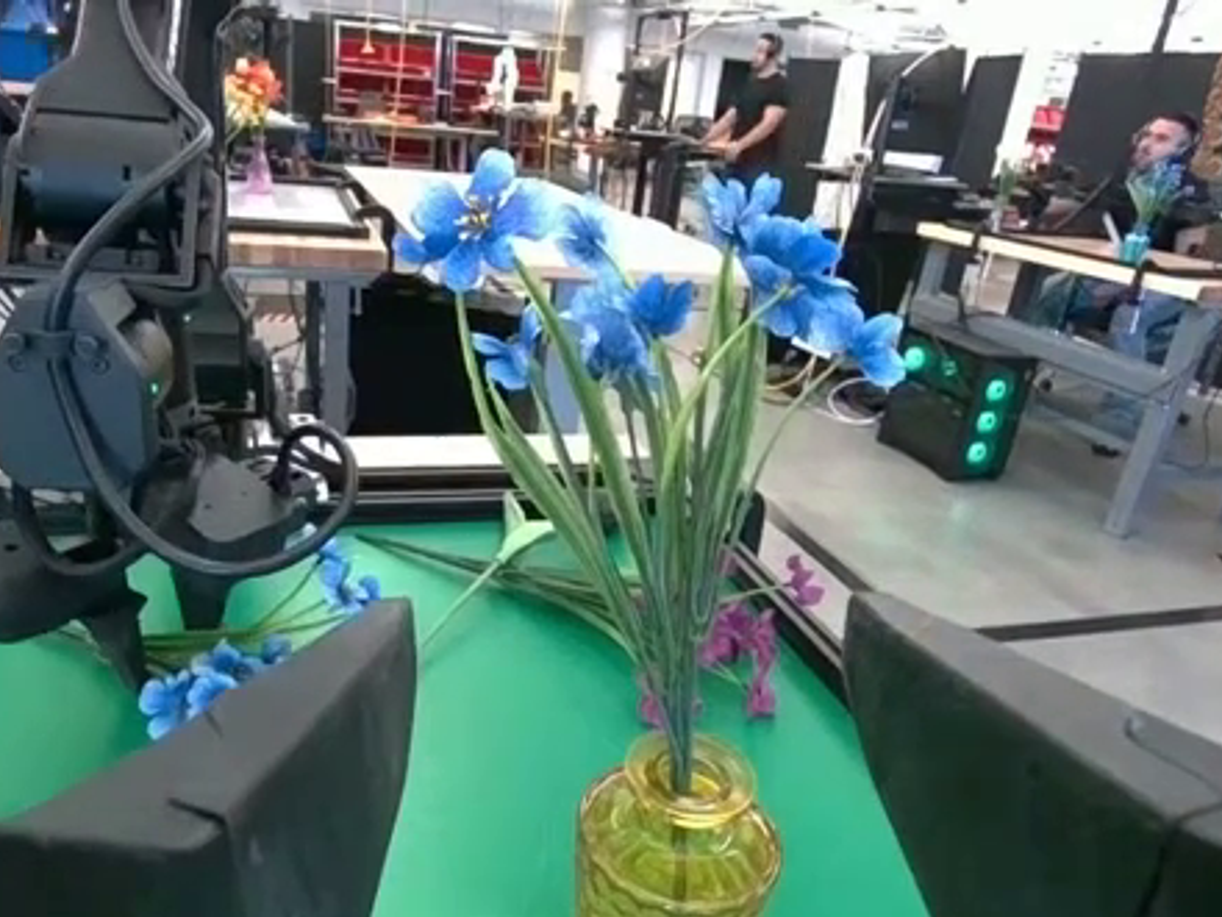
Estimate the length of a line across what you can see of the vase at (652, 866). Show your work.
Real size ≈ 6.9 cm
Opposite edges: (575, 865), (777, 870)
Size in the image = √((777 - 575)² + (870 - 865)²) = 202 px
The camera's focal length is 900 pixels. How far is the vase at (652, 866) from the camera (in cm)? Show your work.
Distance from the camera = focal length · real size / size in the image = 900 · 6.9 / 202 = 30.7 cm
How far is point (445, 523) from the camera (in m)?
0.69
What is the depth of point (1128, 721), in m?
0.07
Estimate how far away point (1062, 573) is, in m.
2.59
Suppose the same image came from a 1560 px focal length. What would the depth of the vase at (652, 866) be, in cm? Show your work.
Distance from the camera = focal length · real size / size in the image = 1560 · 6.9 / 202 = 53.3 cm
